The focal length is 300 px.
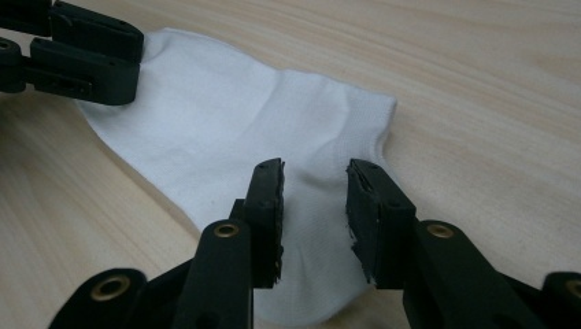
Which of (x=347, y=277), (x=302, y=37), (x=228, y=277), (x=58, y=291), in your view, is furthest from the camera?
(x=302, y=37)

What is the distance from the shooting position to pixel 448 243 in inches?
2.44

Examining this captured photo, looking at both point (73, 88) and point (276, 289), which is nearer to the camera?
point (276, 289)

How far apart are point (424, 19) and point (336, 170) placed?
10.2cm

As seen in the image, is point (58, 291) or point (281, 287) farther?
point (58, 291)

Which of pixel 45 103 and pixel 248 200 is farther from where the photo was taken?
pixel 45 103

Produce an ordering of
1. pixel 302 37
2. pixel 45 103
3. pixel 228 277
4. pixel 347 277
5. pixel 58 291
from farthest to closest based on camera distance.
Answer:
pixel 45 103 → pixel 302 37 → pixel 58 291 → pixel 347 277 → pixel 228 277

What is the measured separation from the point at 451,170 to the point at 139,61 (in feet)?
0.553

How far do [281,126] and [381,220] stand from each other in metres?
0.066

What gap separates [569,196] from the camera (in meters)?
0.103

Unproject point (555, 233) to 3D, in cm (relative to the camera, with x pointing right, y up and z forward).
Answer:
(9.0, -2.3, 10.0)

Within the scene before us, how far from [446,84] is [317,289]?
0.104m

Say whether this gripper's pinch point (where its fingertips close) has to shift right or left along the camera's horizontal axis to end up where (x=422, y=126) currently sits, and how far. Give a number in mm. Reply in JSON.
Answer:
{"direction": "right", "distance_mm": 47}

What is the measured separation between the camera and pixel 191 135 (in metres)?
0.140

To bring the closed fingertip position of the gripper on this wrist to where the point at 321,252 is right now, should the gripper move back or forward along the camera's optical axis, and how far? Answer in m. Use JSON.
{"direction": "back", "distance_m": 0.021}

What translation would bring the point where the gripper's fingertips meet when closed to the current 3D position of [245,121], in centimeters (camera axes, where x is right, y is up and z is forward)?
(-2.9, 2.6, 2.2)

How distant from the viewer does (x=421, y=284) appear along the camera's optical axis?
0.061 m

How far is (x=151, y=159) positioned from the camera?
5.47 inches

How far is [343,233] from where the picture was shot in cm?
9.4

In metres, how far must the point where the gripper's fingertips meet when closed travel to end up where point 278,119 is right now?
0.032

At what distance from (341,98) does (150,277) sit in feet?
0.352

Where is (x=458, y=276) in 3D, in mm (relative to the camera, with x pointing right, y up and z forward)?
(30, -20, 53)

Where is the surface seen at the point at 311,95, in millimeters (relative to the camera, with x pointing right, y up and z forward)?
(9, 29, 125)

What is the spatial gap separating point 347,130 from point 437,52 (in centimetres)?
7.0

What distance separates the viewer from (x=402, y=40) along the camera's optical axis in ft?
0.477

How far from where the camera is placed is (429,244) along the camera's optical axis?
6.2 centimetres

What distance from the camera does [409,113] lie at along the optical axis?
12.9 cm
